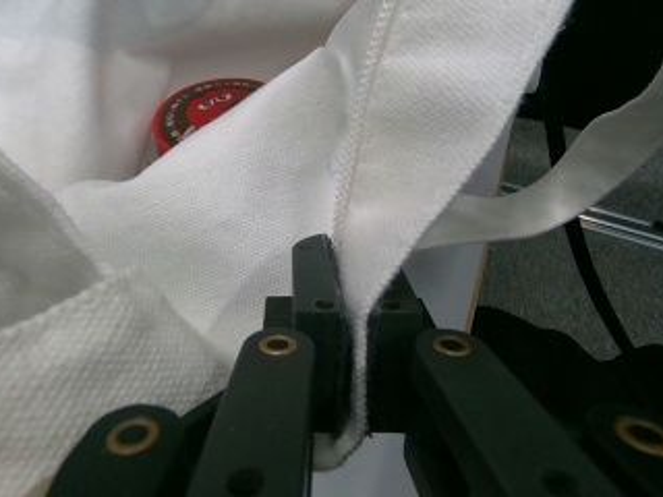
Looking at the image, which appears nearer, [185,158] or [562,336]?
[185,158]

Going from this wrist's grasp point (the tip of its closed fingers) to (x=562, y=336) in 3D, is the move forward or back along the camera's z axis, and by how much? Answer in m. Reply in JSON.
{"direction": "forward", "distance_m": 0.258}

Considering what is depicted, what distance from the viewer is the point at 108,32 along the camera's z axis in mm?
233

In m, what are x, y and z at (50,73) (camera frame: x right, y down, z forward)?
(-0.146, -0.091, 0.220)

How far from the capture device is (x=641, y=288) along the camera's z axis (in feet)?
3.69

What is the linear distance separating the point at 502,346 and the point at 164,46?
0.995 feet

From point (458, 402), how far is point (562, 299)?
3.665 ft

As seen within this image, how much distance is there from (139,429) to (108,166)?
0.20m

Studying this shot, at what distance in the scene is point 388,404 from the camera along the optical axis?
86 millimetres

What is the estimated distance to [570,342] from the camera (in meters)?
0.37

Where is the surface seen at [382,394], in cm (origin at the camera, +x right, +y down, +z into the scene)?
(0.9, 2.8, 8.6)

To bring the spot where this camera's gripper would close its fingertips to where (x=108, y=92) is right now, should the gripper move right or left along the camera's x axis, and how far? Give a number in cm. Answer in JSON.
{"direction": "left", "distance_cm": 11.8}

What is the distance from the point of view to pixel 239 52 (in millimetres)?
260

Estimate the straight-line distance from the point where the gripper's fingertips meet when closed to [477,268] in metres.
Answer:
0.14

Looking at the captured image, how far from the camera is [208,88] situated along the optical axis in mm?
207

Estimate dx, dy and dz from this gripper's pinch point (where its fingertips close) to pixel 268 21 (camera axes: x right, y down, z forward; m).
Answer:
(-0.036, -0.138, 0.142)

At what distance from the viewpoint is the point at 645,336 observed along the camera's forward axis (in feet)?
3.42

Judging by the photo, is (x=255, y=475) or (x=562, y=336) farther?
(x=562, y=336)

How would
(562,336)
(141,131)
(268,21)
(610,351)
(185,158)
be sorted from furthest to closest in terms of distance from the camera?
(610,351)
(562,336)
(268,21)
(141,131)
(185,158)

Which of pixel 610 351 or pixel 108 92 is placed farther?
pixel 610 351

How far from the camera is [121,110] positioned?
0.23 meters

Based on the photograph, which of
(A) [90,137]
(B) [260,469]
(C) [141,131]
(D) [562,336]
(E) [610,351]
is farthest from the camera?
(E) [610,351]

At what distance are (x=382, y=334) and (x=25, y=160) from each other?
0.675 ft

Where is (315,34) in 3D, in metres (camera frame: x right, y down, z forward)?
(-0.010, -0.126, 0.264)

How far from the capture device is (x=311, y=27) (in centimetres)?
26.3

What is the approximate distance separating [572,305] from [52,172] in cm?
109.1
